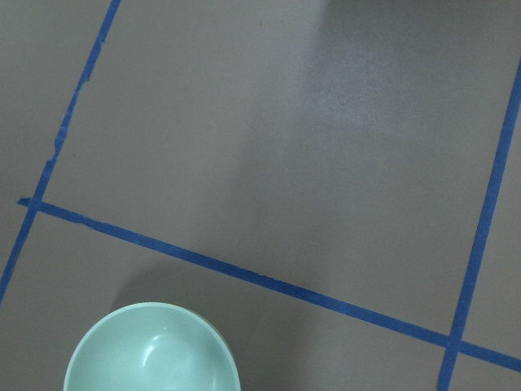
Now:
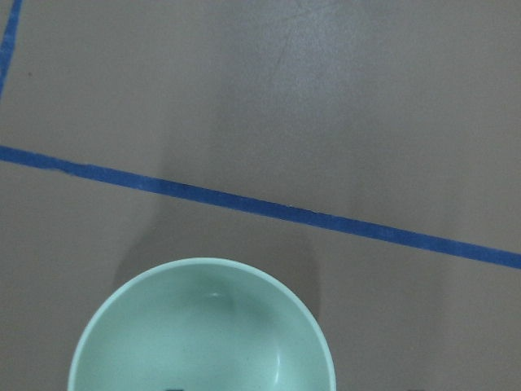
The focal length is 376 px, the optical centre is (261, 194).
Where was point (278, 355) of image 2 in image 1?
[217, 383]
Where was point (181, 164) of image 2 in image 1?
[168, 229]
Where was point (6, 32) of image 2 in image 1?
[62, 125]
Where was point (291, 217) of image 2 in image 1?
[242, 278]
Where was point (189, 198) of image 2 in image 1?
[170, 254]
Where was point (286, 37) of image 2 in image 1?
[254, 141]
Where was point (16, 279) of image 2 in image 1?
[44, 300]
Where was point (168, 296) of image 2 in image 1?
[140, 327]
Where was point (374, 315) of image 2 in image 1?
[297, 363]
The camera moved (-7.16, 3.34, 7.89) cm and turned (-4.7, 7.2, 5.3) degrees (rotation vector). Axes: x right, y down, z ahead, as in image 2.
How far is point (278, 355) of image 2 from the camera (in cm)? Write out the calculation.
Match in image 1: (217, 383)
Lens distortion: small
Without the rotation = (217, 383) rotated by (4.7, -7.2, -5.3) degrees = (187, 354)
Parallax in x = 187 - 278 = -91 px
Pixels from centre = 187 - 261 = -74 px
Depth = (focal length * move right - pixels from centre * move ahead) / parallax = (376 * (-7.16) - (-74) * 7.89) / (-91) = (-2692.16 - (-583.86)) / (-91) = -2108.3 / (-91) = 23.2 cm
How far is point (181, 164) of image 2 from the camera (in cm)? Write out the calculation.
Match in image 1: (168, 229)
Lens distortion: small
Without the rotation = (168, 229) rotated by (4.7, -7.2, -5.3) degrees = (119, 210)
Parallax in x = 119 - 181 = -62 px
Pixels from centre = 119 - 261 = -142 px
Depth = (focal length * move right - pixels from centre * move ahead) / parallax = (376 * (-7.16) - (-142) * 7.89) / (-62) = (-2692.16 - (-1120.38)) / (-62) = -1571.78 / (-62) = 25.4 cm
